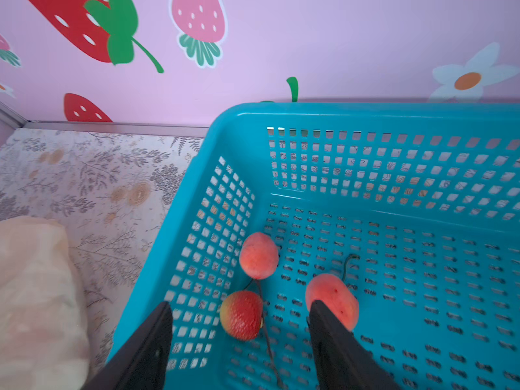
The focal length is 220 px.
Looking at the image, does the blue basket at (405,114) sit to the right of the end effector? Yes
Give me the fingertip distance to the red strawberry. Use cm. Approx. 11.1 centimeters
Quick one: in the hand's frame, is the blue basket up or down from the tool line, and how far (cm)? 6.2 centimeters up
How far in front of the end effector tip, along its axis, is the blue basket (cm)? Approx. 10.2 centimeters
